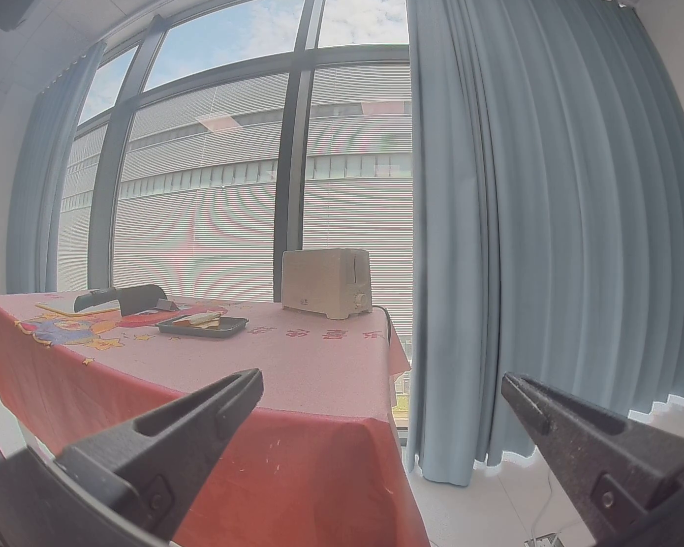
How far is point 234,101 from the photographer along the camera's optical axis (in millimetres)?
1221

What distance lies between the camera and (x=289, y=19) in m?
1.128

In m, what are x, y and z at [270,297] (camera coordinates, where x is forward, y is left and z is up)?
(1.214, 0.335, -0.116)

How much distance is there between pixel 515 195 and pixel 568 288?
440 mm

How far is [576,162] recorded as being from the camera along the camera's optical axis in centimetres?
73.5

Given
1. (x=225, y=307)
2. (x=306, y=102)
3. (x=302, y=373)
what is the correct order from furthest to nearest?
(x=306, y=102) > (x=225, y=307) > (x=302, y=373)

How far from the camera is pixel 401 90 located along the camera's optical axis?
1.021m

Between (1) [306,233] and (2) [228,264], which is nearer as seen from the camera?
(1) [306,233]

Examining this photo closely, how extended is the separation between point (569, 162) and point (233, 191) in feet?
5.137

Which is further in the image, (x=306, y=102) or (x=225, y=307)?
(x=306, y=102)

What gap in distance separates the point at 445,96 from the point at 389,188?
44.2cm

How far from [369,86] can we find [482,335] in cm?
120.9

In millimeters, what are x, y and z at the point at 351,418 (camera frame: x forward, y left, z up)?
(197, -5, -119)

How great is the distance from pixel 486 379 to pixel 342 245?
2.609 ft

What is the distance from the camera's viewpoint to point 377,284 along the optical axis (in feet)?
3.587

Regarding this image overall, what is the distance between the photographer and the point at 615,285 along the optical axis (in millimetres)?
727

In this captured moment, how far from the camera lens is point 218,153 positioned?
49.09 inches

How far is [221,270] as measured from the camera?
1268 mm

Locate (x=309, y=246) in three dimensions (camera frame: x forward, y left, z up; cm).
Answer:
(114.7, 14.4, 11.8)

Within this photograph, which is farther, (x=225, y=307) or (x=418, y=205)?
(x=418, y=205)

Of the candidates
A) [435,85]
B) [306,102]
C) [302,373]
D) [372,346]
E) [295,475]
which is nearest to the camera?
[295,475]

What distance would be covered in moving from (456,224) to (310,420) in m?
0.783

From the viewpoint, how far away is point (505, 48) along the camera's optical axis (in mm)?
764
